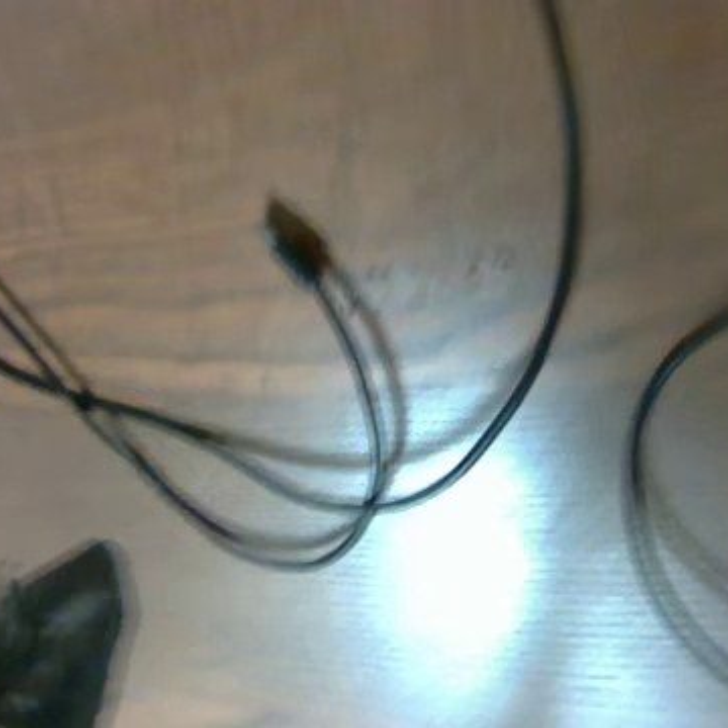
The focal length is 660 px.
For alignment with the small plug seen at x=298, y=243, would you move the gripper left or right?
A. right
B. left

B.

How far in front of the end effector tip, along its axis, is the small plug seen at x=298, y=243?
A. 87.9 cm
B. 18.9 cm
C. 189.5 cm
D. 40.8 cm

B.

